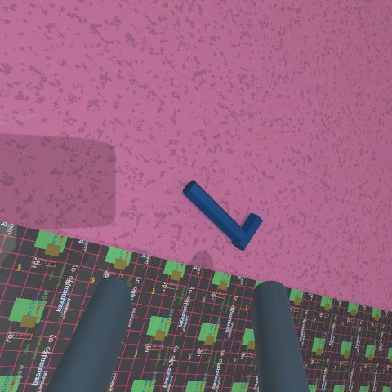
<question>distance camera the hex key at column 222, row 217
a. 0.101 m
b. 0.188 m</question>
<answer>b</answer>
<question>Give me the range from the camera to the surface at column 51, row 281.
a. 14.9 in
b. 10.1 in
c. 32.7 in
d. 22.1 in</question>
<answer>c</answer>
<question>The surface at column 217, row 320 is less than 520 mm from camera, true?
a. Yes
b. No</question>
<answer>b</answer>
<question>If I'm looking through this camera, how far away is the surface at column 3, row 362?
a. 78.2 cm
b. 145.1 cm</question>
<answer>a</answer>
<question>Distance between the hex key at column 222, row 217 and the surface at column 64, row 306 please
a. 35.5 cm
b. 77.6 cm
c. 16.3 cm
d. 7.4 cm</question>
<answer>b</answer>
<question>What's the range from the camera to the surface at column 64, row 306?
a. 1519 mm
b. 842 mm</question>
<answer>b</answer>
